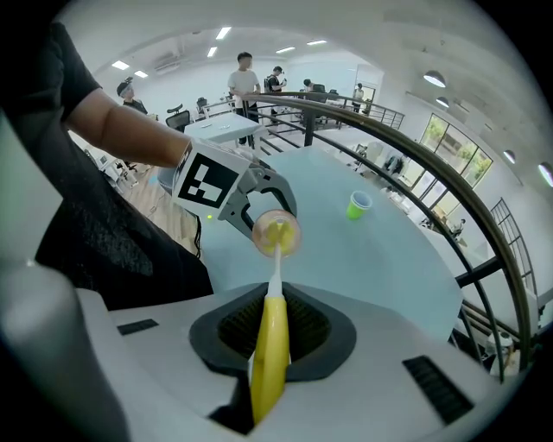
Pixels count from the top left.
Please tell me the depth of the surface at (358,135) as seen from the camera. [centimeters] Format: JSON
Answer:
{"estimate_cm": 295.4}
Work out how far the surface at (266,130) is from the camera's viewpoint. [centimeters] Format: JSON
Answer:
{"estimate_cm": 120.3}
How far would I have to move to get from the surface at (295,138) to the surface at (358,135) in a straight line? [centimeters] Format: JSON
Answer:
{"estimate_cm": 216.0}
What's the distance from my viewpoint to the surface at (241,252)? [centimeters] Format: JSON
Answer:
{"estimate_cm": 38.2}
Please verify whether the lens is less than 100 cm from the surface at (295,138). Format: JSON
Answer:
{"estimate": false}
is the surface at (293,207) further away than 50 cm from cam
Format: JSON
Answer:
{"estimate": false}
